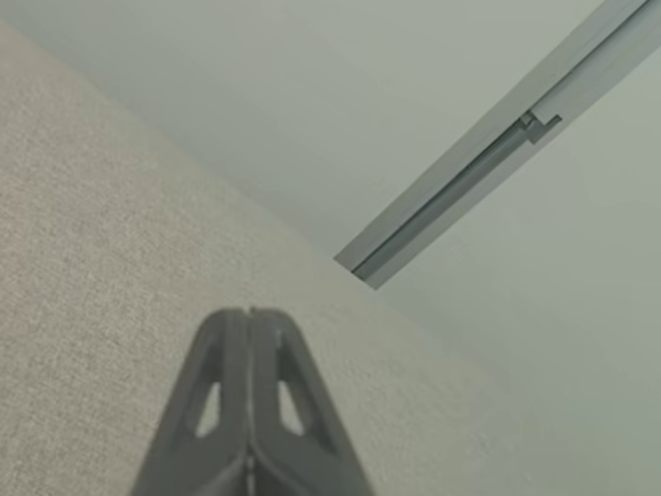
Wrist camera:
Find the distance between the point at [390, 2] and the camera. Measure in mm. Tell me briefly. -> Somewhere near 687 mm.
Camera-to-point at [519, 87] range? Measure in mm. Tell me briefly. -> 744 mm, roughly.
What's the camera depth reading for the point at [368, 206]? Measure in mm. Tell me briefly. -> 787 mm or so.
Check whether the distance from the camera to the point at [494, 472] is below 1000 mm. -> yes
What is the depth value of the point at [58, 212]? Measure in mm. Tell me briefly. -> 297 mm.
Say how far the point at [494, 472] is from the point at [361, 331]. Measure in mm. Answer in a sentence. -> It's about 101 mm.
Between the point at [361, 331] and the point at [337, 85], which is further from where the shot was taken? Answer in a sentence. -> The point at [337, 85] is the farther one.
Estimate, in the real 3D scene, the distance from the point at [337, 85] to the point at [58, 212]. Measure in mm. Tell me briefly. -> Somewhere around 455 mm.
